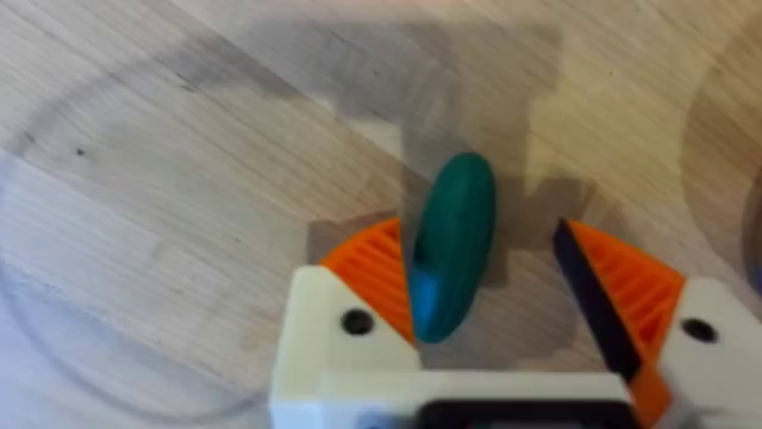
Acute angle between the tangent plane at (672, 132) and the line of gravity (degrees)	90
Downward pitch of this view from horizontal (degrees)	76
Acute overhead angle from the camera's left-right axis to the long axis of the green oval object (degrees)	81
